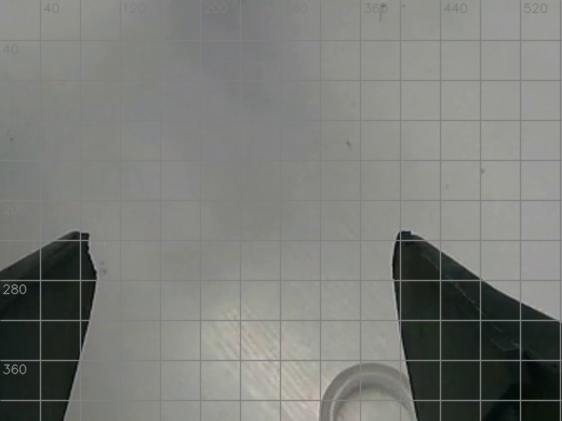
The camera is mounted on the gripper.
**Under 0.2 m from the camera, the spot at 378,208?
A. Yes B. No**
B. No

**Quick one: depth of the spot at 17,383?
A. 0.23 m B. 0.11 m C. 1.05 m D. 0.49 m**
B. 0.11 m

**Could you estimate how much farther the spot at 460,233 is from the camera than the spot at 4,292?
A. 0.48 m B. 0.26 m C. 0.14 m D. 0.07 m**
B. 0.26 m

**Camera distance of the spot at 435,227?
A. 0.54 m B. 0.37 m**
B. 0.37 m

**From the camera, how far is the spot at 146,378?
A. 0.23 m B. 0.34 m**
B. 0.34 m

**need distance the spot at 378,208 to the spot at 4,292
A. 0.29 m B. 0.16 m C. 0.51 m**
A. 0.29 m

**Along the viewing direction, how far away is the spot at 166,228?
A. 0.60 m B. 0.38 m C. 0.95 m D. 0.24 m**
B. 0.38 m

